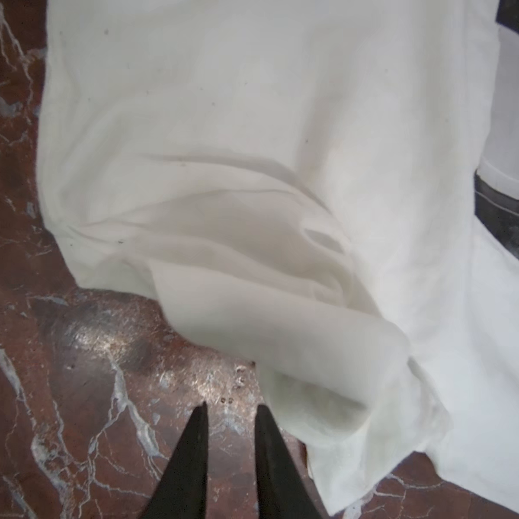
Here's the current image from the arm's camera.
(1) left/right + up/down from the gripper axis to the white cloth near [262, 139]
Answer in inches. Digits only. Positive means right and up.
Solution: (0.6, 2.9)
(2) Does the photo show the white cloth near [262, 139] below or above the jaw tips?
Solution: above
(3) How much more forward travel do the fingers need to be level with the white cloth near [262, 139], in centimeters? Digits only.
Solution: 8.1
